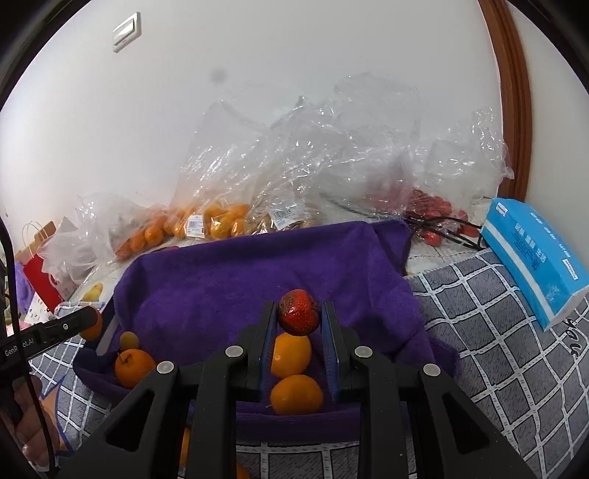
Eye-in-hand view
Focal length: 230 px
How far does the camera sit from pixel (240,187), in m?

Pixel (240,187) sits about 0.343 m away.

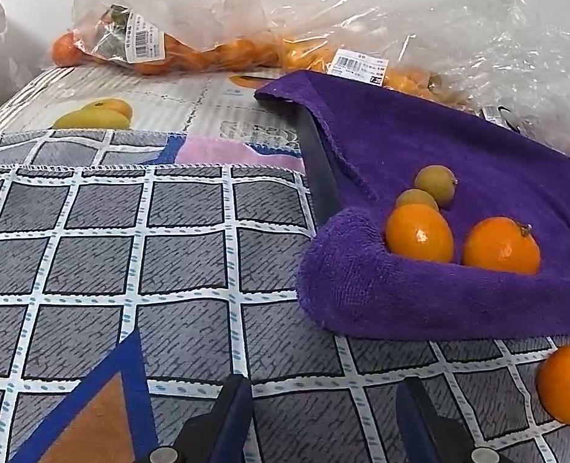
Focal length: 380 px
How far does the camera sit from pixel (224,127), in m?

Pixel (224,127) sits about 0.254 m away.

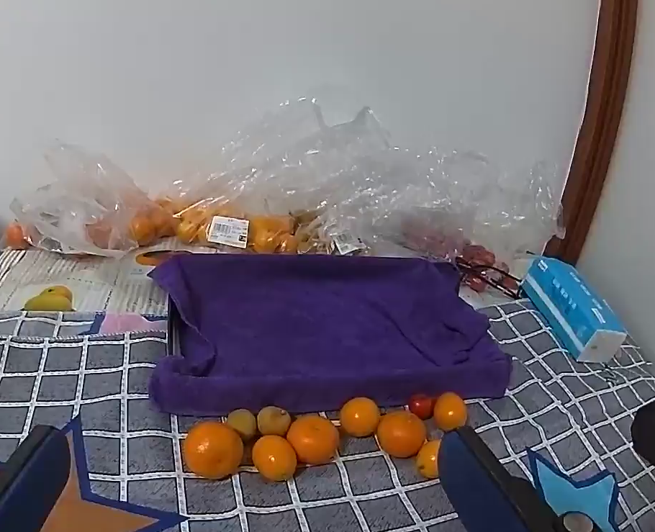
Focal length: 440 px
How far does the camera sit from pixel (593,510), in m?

Pixel (593,510) sits about 0.303 m away.

